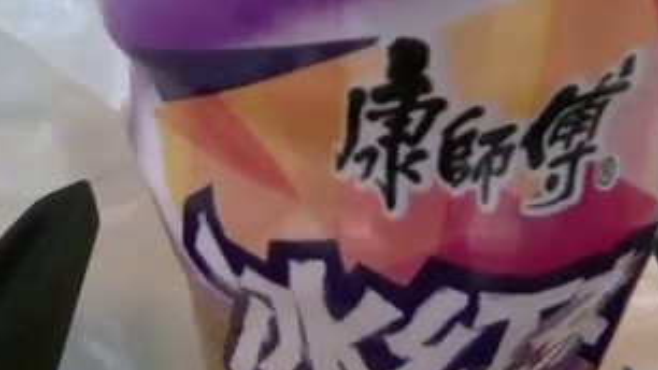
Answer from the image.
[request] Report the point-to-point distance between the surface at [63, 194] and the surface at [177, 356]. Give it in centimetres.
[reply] About 7.3 cm
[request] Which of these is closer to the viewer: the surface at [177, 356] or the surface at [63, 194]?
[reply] The surface at [63, 194]
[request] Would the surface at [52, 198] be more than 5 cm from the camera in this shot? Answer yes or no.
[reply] Yes
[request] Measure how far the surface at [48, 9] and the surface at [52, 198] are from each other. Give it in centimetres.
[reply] About 3.1 cm
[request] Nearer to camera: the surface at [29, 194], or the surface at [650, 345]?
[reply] The surface at [29, 194]
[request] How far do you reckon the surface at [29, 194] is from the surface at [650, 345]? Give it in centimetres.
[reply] About 16.3 cm
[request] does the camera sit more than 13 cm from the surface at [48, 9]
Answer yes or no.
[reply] No
